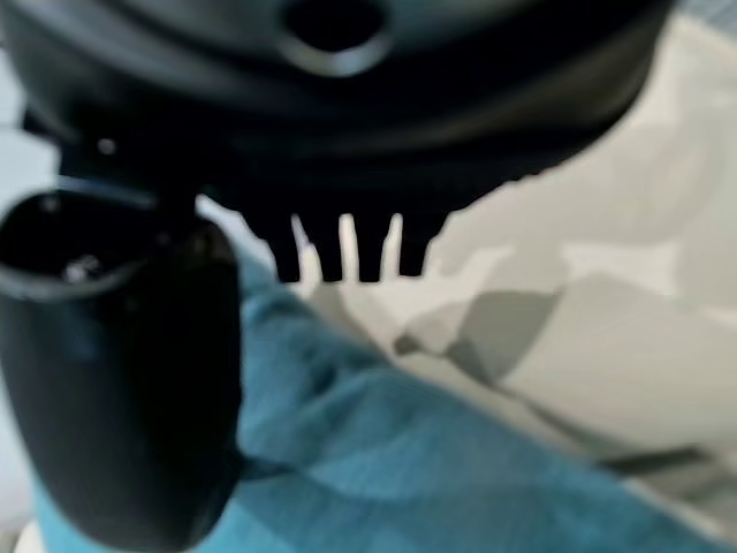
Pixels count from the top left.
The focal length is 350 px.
Q: Camera-to-point <106, 453> range? No need to be exact.
A: About 8 cm.
Q: How far is point <484, 535> to point <701, 519>? No need to be exact.
A: About 13 cm.
Q: I'm wondering how far point <299, 226> is from point <518, 500>. No need to be exact.
A: About 13 cm.
Q: Not the pixel distance, the real one: how far is point <477, 513> from point <106, 453>? No need to be exact.
A: About 12 cm.
